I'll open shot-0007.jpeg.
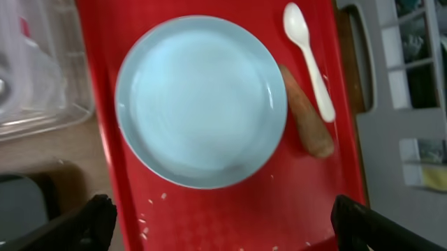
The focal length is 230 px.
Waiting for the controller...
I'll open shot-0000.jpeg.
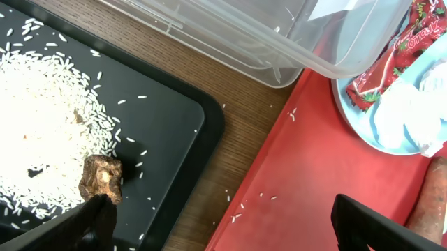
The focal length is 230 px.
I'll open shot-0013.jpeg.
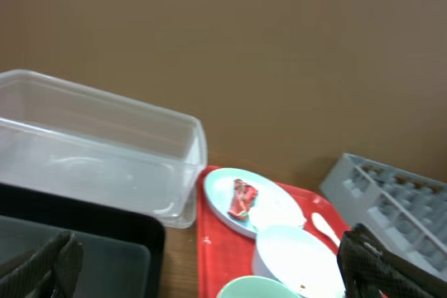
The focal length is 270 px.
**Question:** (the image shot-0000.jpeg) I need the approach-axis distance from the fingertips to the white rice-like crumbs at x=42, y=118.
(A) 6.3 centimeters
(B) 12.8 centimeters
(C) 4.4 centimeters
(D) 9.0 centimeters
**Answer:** D

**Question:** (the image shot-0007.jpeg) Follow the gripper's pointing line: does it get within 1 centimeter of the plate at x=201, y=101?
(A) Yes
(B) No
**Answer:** B

